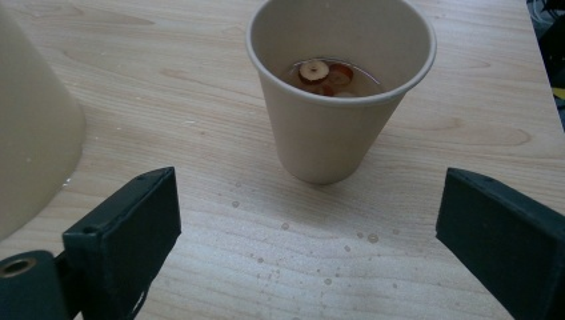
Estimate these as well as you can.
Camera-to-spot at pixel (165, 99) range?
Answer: About 207 mm
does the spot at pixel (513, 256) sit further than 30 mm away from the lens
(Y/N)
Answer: Y
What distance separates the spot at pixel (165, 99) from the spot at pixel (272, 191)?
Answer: About 106 mm
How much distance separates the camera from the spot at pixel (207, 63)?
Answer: About 225 mm
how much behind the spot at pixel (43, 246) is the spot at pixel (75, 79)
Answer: About 65 mm
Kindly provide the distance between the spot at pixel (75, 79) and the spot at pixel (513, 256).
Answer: About 275 mm
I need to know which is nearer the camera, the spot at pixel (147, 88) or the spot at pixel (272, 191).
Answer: The spot at pixel (272, 191)
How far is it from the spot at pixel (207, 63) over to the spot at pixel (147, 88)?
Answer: About 49 mm
